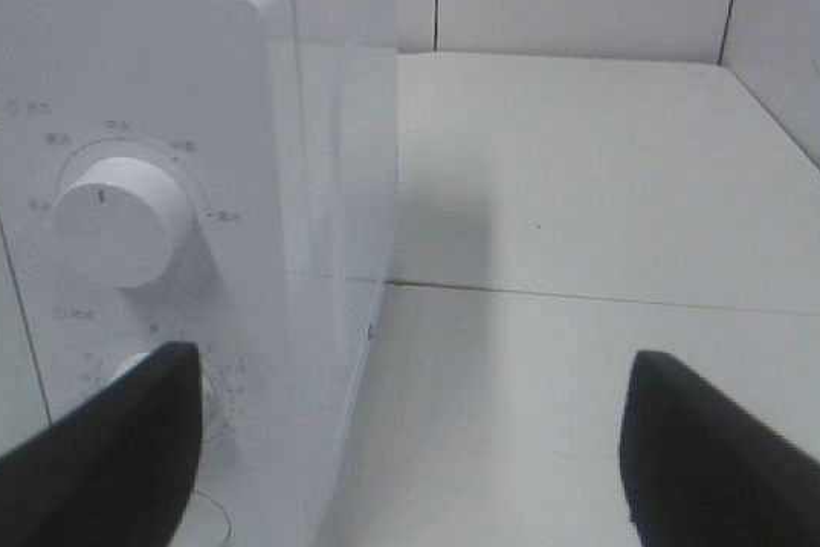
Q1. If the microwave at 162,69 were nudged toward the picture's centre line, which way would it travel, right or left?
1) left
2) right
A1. 2

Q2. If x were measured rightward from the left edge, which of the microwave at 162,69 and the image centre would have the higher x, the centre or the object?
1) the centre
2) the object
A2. 1

